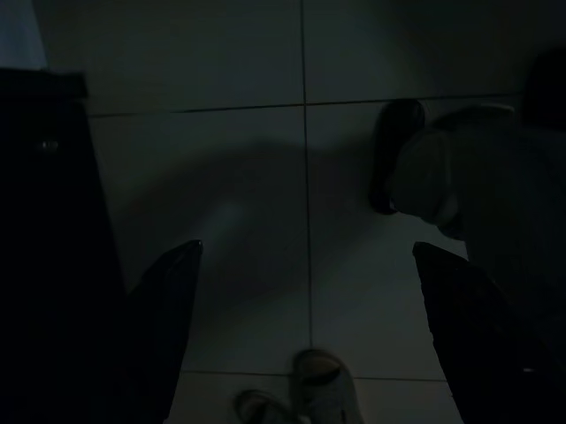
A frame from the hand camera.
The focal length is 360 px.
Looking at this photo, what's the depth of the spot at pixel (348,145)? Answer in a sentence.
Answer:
Its depth is about 59.0 centimeters.
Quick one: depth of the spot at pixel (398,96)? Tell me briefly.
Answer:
Somewhere near 55.7 centimeters.
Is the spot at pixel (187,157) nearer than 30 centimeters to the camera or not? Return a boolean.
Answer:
false
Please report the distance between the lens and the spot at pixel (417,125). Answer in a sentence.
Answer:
Its depth is about 54.3 centimeters.
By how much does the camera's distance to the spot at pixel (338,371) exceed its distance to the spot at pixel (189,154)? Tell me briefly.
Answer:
About 10.3 centimeters.
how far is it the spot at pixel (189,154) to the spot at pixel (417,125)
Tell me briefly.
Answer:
Straight line: 38.1 centimeters.
